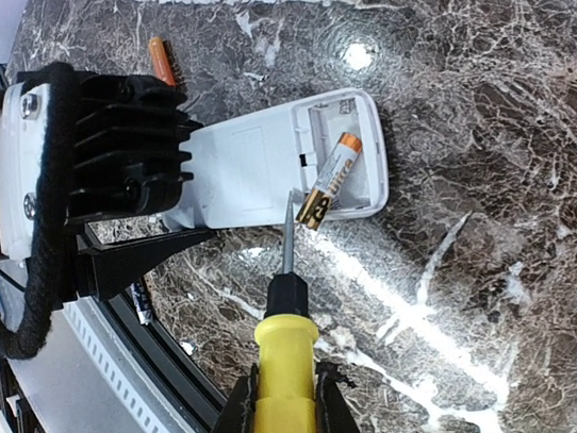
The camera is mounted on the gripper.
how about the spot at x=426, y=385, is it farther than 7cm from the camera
Yes
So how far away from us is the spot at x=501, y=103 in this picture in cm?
Around 12.5cm
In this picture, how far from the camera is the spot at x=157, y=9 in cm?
Around 22.1cm
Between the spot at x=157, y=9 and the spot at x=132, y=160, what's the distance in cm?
Around 20.8cm
